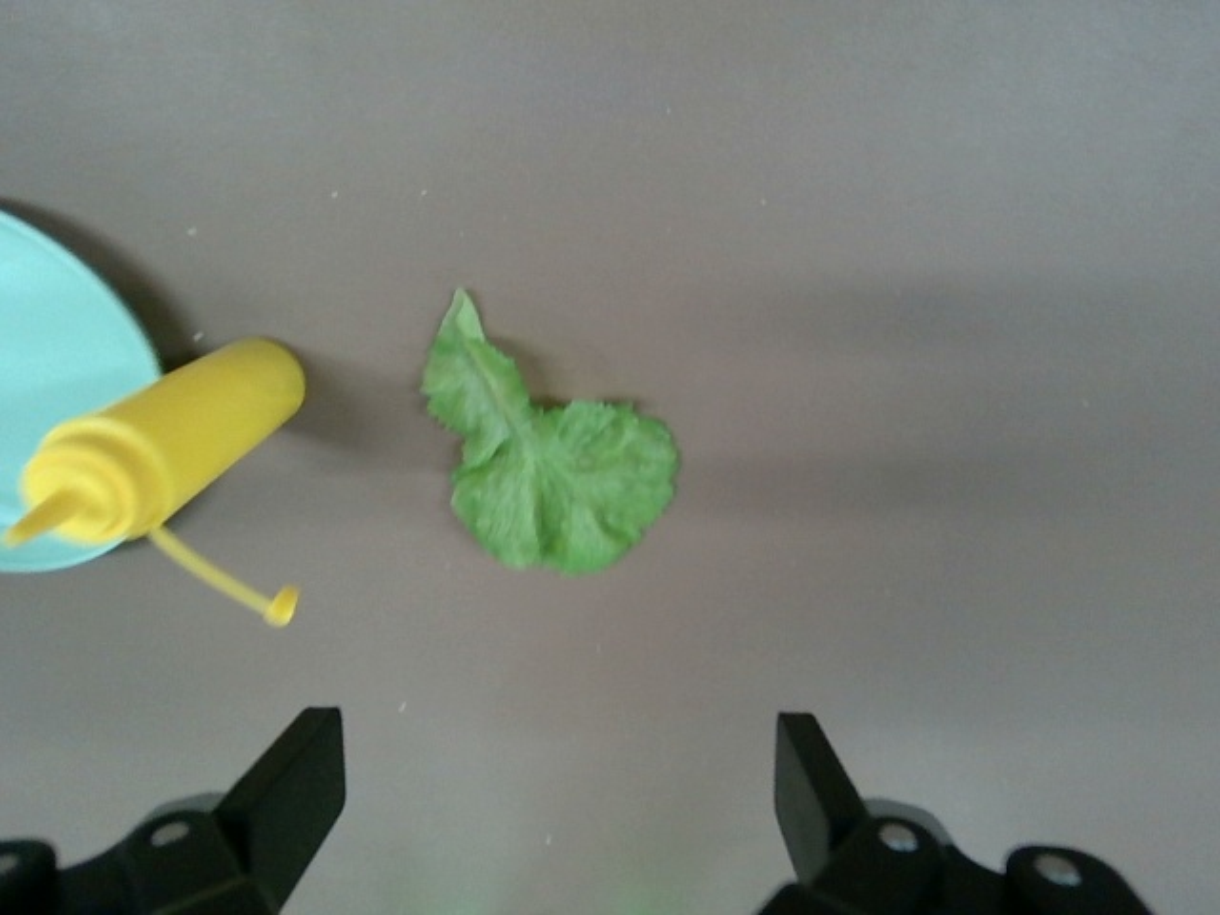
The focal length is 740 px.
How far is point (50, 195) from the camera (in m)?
0.354
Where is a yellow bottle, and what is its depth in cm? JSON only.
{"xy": [117, 467], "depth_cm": 25.1}
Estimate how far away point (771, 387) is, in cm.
39.9
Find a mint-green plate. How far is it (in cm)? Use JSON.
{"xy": [79, 353], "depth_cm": 37.7}
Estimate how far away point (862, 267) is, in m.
0.375
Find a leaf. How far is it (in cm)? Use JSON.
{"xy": [561, 487], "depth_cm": 40.7}
